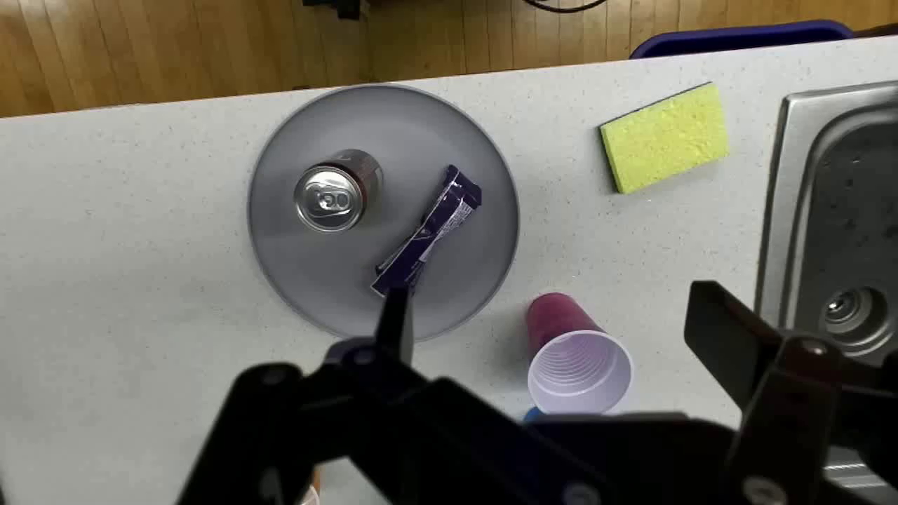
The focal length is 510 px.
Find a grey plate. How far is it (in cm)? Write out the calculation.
Location: (391, 121)
Edges: (248, 205), (519, 217)
Apparent size = √((519 − 248)² + (217 − 205)²) = 271 px
Real size ≈ 26.3 cm
Distance from the camera = focal length × real size / apparent size = 510 × 26.3 / 271 = 49.5 cm
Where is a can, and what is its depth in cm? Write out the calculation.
Location: (341, 183)
Edges: (322, 161), (356, 222)
Apparent size = √((356 − 322)² + (222 − 161)²) = 70 px
Real size ≈ 5.4 cm
Distance from the camera = focal length × real size / apparent size = 510 × 5.4 / 70 = 39.3 cm
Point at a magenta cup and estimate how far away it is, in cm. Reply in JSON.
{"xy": [581, 365], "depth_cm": 50.3}
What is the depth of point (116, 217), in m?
0.510
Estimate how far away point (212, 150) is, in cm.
48.9
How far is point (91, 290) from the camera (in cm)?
53.5
